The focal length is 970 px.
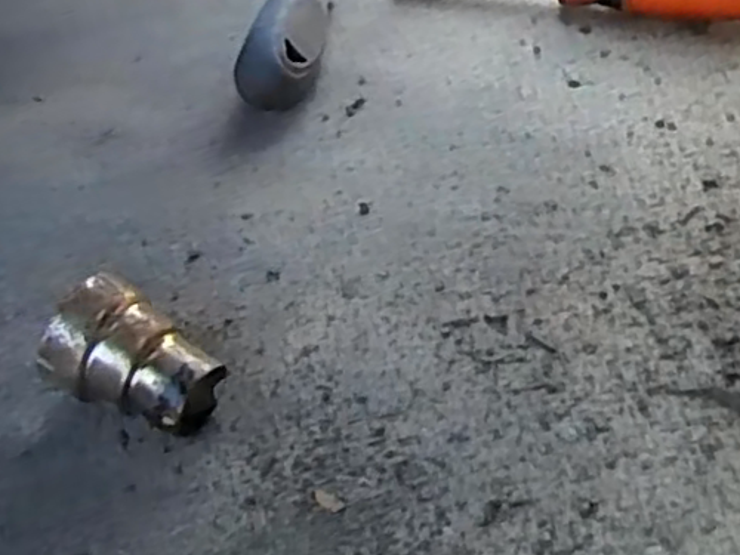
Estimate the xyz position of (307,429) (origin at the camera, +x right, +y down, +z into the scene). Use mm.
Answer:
(-18, 42, 276)

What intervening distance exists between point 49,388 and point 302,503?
3.48 inches

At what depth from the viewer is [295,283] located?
12.46 inches

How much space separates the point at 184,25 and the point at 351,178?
0.457 feet

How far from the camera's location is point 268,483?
10.42 inches

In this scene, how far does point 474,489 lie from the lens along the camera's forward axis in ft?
0.857

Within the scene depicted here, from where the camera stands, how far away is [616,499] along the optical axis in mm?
256

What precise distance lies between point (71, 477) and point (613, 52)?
26.5cm

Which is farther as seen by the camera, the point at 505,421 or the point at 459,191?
the point at 459,191

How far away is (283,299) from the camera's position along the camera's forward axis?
311mm

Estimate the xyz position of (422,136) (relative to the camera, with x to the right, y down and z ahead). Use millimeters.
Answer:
(20, -53, 364)

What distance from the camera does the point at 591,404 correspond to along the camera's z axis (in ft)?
0.910

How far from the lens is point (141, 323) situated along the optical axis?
0.270 metres

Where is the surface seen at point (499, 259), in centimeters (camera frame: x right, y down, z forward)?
(4.2, -0.6, 31.8)

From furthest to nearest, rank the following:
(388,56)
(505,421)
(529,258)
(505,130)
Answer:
(388,56) > (505,130) > (529,258) > (505,421)

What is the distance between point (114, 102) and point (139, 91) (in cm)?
1.2

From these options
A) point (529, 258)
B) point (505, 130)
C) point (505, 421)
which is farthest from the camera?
point (505, 130)

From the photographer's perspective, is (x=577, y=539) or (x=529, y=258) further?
(x=529, y=258)

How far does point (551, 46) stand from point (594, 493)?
0.208m

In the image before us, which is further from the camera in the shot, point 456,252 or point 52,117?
point 52,117

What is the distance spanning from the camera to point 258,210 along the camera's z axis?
1.126 feet

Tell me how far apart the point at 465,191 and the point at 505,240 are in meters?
0.028

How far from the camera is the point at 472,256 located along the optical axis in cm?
32.0
